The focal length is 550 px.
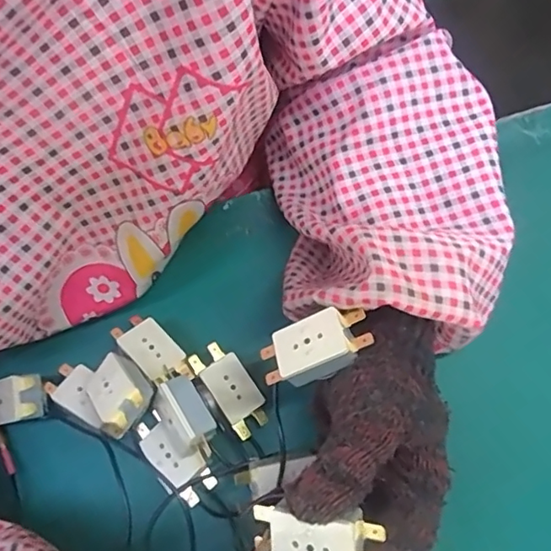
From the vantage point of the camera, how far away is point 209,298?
36.8 cm

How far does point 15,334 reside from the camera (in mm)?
329

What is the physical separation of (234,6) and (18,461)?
0.301 metres

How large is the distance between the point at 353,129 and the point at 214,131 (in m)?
0.100

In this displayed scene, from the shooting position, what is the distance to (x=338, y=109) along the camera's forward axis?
34.5 centimetres

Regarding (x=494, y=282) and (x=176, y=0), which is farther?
(x=494, y=282)

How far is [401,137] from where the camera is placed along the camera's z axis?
1.115ft

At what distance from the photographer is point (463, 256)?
0.292 meters

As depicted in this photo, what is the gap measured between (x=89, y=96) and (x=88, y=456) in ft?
0.771

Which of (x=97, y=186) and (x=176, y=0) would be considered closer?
(x=176, y=0)

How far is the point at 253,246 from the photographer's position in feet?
1.271

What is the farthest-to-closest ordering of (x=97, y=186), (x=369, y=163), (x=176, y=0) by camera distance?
(x=369, y=163) > (x=97, y=186) > (x=176, y=0)

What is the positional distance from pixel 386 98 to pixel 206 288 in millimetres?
166

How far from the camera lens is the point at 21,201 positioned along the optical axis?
29.5cm

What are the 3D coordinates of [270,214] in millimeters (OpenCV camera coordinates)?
(-4, -44, 393)

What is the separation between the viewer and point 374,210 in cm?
33.2

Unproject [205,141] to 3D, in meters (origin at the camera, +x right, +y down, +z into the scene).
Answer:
(-0.036, -0.069, 0.281)

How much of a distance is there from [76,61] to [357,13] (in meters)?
0.151

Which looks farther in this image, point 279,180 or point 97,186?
point 279,180

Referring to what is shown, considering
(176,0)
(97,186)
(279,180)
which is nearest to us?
(176,0)

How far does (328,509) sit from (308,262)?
0.555 feet

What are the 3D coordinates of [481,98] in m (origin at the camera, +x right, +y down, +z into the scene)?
(0.127, -0.108, 0.338)

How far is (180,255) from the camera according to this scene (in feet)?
1.240
